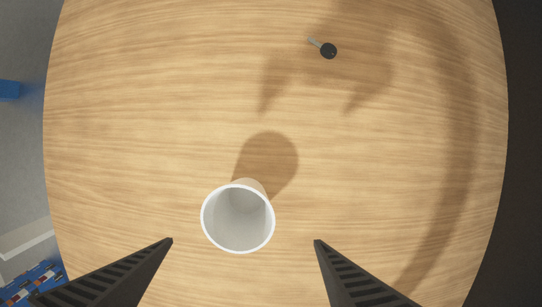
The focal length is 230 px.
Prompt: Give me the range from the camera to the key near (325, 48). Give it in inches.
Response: ~10.9 inches

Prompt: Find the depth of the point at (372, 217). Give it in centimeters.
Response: ~30.3 centimeters

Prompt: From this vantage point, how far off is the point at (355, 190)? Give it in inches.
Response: ~11.8 inches

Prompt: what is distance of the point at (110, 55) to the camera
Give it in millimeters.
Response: ~280 millimeters

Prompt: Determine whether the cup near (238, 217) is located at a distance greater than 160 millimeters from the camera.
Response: yes

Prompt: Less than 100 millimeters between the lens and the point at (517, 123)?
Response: no

